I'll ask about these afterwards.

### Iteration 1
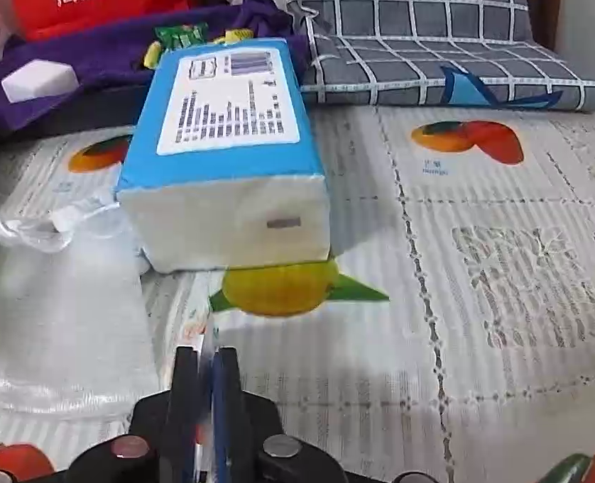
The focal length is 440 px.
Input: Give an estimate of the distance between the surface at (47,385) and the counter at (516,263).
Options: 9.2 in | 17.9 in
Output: 9.2 in
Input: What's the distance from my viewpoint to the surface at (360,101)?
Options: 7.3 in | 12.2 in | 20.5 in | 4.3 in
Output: 12.2 in
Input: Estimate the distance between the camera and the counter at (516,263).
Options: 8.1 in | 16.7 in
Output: 8.1 in
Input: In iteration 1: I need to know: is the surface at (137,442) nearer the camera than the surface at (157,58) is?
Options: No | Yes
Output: Yes
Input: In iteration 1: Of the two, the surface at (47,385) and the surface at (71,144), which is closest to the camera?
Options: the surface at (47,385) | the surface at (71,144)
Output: the surface at (47,385)

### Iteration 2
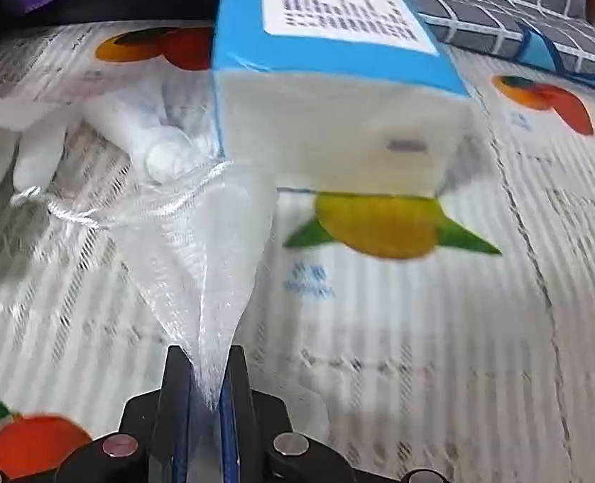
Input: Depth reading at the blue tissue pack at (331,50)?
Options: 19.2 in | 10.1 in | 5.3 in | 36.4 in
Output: 5.3 in
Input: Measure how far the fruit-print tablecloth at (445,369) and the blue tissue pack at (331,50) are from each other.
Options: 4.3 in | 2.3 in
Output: 4.3 in
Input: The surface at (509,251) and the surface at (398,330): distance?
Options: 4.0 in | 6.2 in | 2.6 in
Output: 2.6 in
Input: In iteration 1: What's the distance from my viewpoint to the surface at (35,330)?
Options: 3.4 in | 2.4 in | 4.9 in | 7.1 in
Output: 7.1 in
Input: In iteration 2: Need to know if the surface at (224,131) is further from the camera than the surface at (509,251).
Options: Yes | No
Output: No
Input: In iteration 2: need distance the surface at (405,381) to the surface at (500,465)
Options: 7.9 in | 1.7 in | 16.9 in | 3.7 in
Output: 1.7 in
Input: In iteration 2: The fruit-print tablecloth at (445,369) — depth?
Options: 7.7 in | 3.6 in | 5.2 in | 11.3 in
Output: 5.2 in
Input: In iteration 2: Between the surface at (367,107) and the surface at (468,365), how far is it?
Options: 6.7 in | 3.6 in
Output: 3.6 in
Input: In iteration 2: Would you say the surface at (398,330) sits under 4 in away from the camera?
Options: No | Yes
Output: No
